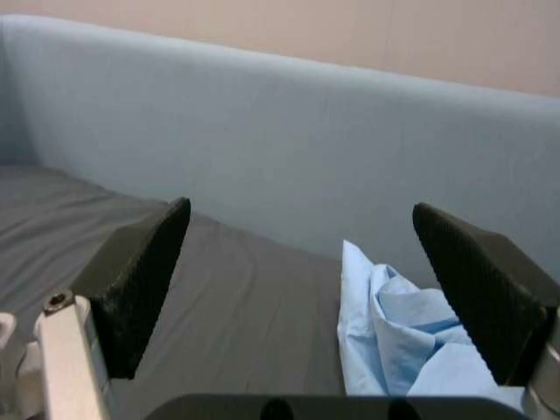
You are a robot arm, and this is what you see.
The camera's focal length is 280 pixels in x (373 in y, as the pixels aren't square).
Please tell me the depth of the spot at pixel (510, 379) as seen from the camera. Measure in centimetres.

It's roughly 8.0 cm from the lens.

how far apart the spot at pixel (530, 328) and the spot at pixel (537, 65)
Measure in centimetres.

The distance is about 89.1 cm.

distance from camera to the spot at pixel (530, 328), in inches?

It's about 2.9 in away.

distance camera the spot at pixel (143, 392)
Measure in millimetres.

Approximately 329 mm.

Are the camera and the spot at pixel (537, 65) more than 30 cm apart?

yes

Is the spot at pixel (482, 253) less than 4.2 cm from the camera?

no

